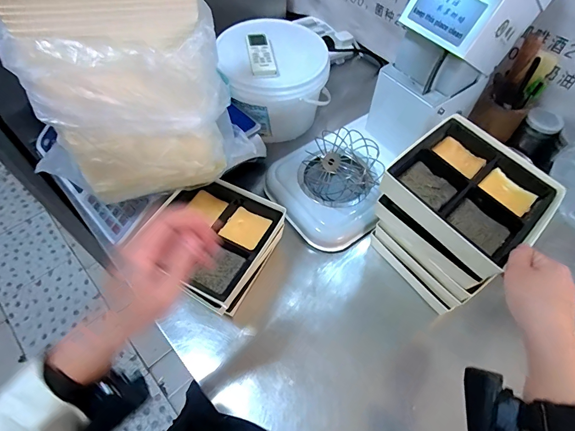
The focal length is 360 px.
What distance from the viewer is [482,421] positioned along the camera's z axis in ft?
1.030

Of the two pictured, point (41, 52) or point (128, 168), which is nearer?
point (41, 52)

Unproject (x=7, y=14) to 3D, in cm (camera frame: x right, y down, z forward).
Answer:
(-24.3, -17.4, 31.0)

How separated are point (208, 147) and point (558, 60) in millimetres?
644

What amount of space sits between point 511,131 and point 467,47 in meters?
0.285

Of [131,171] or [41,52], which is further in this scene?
[131,171]

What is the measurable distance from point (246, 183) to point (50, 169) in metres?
0.338

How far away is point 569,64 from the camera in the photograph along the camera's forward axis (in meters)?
0.635

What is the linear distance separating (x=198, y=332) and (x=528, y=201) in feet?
1.683

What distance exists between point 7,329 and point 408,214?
1.435 m

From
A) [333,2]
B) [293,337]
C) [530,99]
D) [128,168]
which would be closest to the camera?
[128,168]

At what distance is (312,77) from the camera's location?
2.242 ft

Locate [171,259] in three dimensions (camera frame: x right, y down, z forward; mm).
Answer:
(-96, 37, 294)

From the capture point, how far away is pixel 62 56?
326 mm

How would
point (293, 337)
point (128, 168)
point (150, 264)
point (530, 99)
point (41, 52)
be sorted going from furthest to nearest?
point (530, 99) > point (293, 337) > point (128, 168) > point (41, 52) > point (150, 264)

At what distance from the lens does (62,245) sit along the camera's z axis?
146.5 cm

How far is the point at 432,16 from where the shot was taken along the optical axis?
0.525 metres

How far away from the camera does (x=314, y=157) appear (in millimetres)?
693

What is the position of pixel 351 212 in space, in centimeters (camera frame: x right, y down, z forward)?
(11.6, -0.6, 64.1)

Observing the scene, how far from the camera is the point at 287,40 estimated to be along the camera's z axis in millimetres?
704

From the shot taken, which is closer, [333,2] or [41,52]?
[41,52]

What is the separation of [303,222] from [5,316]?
127.5 cm

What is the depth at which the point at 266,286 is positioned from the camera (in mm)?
607
